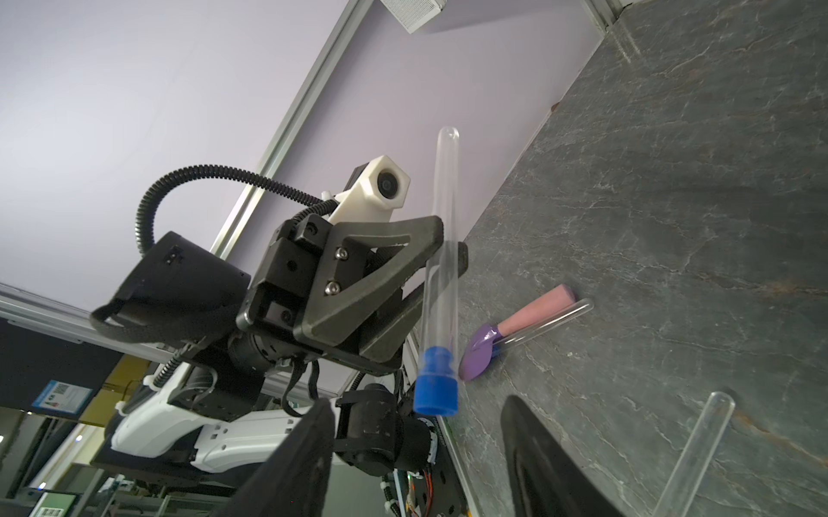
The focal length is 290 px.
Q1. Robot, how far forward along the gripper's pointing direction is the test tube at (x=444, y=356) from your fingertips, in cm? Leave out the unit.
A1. 1.6

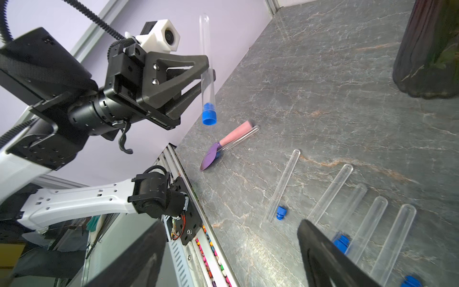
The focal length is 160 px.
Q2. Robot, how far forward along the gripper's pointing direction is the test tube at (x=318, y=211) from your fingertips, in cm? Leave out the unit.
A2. 13.0

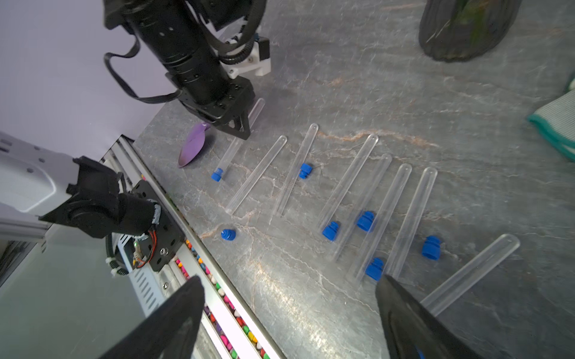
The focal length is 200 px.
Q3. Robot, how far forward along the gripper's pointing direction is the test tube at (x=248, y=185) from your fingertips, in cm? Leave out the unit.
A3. 23.2

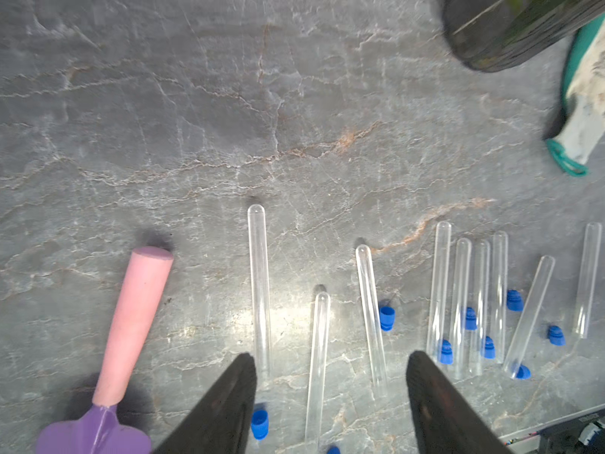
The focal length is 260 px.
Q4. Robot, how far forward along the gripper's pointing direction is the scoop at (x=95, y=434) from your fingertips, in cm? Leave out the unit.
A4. 3.1

